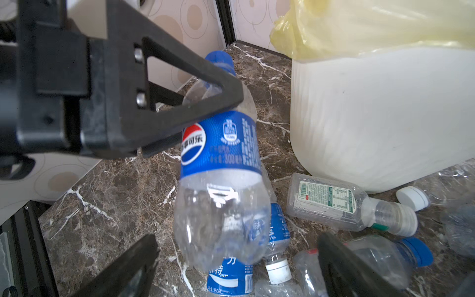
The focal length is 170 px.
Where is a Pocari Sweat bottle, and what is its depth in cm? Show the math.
Pixel: (230, 280)
Edges: (207, 277), (252, 277)
Size in pixels = 252 − 207 = 45 px
Physical size ≈ 5.9 cm
Distance from the camera = focal length × physical size ÷ size in pixels = 170 × 5.9 ÷ 45 = 22.3 cm
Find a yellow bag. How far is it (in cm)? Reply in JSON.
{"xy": [324, 29], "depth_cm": 11.4}
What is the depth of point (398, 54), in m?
0.096
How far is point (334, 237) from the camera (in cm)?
8.3
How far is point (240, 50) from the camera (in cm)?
54.7
